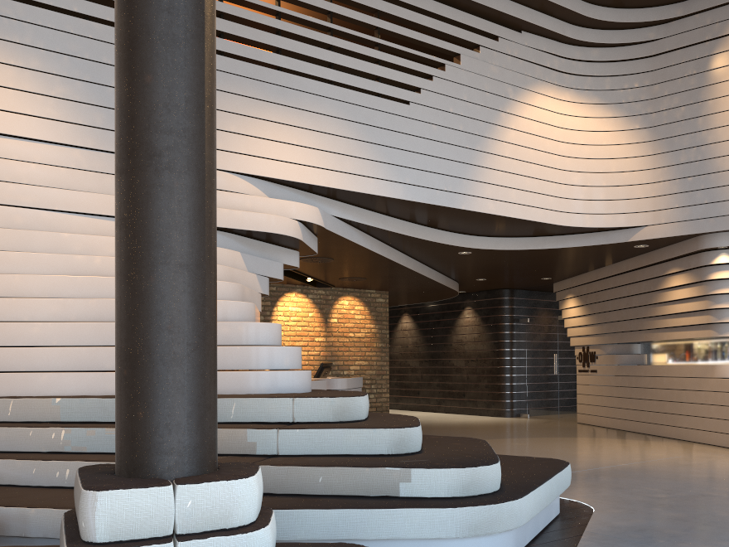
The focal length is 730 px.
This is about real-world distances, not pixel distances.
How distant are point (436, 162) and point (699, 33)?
385cm

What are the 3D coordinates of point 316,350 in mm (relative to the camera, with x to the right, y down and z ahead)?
(-864, 1367, 12961)

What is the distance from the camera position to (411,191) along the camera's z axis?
316 inches

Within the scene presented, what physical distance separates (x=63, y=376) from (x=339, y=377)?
728 centimetres

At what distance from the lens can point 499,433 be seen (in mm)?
11582

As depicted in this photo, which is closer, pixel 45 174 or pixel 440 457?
pixel 440 457

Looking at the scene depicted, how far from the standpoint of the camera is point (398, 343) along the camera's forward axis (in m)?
18.0

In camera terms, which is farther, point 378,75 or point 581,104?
point 581,104

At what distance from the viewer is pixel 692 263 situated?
956cm

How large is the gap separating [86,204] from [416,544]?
390 cm

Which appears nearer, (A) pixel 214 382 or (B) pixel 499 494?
(A) pixel 214 382

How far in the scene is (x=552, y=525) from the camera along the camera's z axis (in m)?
4.85

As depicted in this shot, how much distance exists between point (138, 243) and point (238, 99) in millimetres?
4528

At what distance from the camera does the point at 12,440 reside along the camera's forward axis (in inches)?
184

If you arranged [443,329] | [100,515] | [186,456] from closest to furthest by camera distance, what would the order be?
[100,515], [186,456], [443,329]

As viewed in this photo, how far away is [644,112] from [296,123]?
4.92 meters

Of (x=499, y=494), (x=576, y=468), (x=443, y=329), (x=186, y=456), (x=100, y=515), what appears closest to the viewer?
(x=100, y=515)

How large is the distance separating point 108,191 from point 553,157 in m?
5.67

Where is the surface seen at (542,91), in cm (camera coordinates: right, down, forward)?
(223, -226, 946)

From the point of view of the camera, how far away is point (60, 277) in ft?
18.1

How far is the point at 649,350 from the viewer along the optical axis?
1176 centimetres

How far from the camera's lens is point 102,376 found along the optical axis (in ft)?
16.6

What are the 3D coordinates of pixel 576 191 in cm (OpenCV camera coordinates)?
(274, -106, 959)
